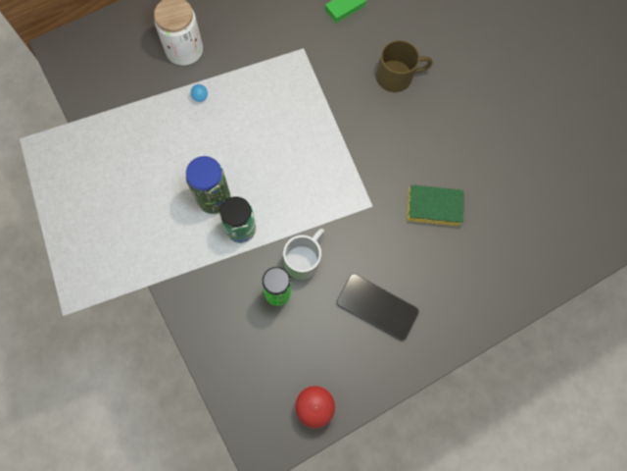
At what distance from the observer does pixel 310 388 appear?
986 millimetres

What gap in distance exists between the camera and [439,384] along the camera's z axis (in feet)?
5.795

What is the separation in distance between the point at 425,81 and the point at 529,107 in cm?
24.4

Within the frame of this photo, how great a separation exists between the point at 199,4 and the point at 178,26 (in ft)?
0.699

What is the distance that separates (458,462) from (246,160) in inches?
47.57

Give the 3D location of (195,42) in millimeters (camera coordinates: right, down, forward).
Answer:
(-267, -435, 1175)

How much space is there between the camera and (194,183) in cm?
98.7

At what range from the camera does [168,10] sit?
3.657ft

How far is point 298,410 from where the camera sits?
97.0cm

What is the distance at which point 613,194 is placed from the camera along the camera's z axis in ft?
3.865

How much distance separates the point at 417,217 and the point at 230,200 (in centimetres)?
39.4

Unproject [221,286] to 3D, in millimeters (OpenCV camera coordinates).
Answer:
(-191, 105, 1083)

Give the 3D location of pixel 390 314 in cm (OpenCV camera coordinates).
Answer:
(15.5, 16.0, 107.4)

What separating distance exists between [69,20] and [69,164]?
37.6cm

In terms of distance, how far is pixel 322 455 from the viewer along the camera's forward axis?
5.533 ft

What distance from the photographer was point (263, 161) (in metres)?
1.166

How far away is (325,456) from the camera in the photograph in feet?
5.532

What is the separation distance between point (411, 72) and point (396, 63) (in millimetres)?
97
